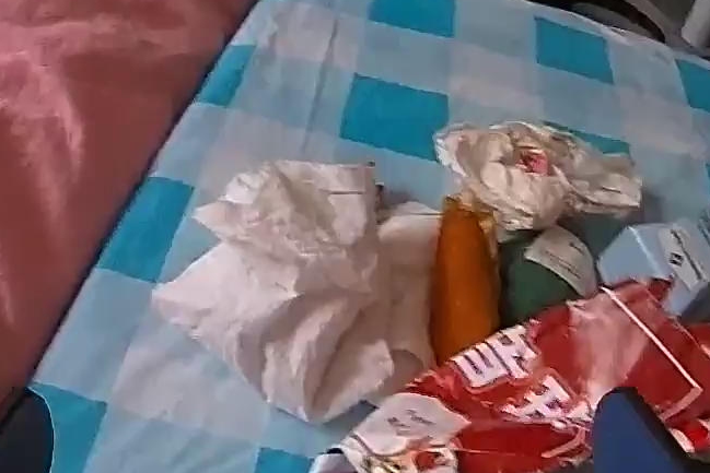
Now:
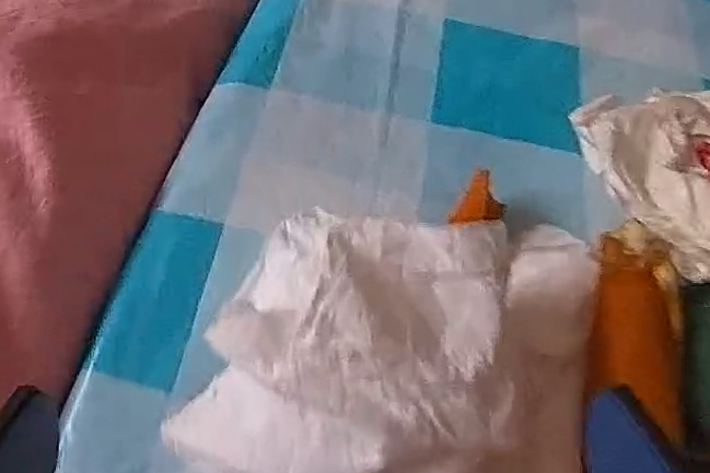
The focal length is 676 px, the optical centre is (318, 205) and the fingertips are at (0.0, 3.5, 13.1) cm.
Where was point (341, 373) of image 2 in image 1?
[273, 232]
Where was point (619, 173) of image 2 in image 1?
[461, 164]
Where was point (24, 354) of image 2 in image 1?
[55, 256]
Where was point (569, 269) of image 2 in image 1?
[425, 223]
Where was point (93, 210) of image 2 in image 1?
[108, 170]
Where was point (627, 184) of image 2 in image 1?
[466, 171]
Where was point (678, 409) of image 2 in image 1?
[495, 306]
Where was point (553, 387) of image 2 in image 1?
[409, 286]
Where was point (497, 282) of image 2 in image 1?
[368, 198]
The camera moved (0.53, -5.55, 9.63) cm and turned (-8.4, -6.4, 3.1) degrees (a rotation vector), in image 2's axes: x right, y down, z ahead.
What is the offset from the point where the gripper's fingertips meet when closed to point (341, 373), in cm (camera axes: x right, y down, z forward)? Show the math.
Same point in image 1: (273, 232)
Lens distortion: small
Corrected for the turn = (273, 232) rotated by (8.4, 6.4, -3.1) degrees = (347, 133)
Shift in y = 133 - 373 = -240 px
Pixels from centre = 133 - 205 = -72 px
Depth = (focal length · move down - pixels from centre · move ahead) / shift = (676 · (-5.55) - (-72) · 9.63) / (-240) = (-3751.8 - (-693.36)) / (-240) = -3058.44 / (-240) = 12.7 cm
Right of the camera = (x - centre x) · depth / focal length = (341 - 318) · 12.7 / 676 = 0.4 cm
Down from the camera = (y - centre y) · depth / focal length = (373 - 205) · 12.7 / 676 = 3.2 cm
From the fingertips = (right, down, depth) - fingertips = (0.4, 3.2, 12.7) - (0.0, 3.5, 13.1) = (0.4, -0.3, -0.4) cm
Is that point where the fingertips would close? yes
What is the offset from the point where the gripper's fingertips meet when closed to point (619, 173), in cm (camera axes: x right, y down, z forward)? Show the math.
Same point in image 1: (461, 164)
Lens distortion: significant, but it mostly cancels in the depth
Corrected for the turn = (461, 164) rotated by (8.4, 6.4, -3.1) degrees = (541, 50)
Shift in y = 50 - 173 = -123 px
Pixels from centre = 50 - 205 = -155 px
Depth = (focal length · move down - pixels from centre · move ahead) / shift = (676 · (-5.55) - (-155) · 9.63) / (-123) = (-3751.8 - (-1492.65)) / (-123) = -2259.15 / (-123) = 18.4 cm
Right of the camera ≈ 8.8 cm
Down from the camera ≈ -1.0 cm
From the fingertips = (right, down, depth) - fingertips = (8.8, -1.0, 18.4) - (0.0, 3.5, 13.1) = (8.8, -4.5, 5.3) cm
Is that point where the fingertips would close? no
